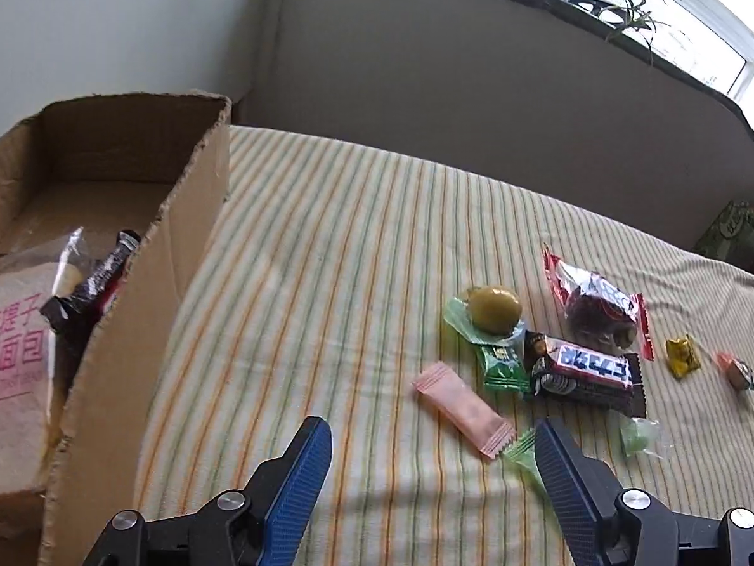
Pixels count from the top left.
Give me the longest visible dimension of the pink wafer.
Around 0.051 metres.
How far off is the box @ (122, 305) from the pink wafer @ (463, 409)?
Around 0.138 metres.
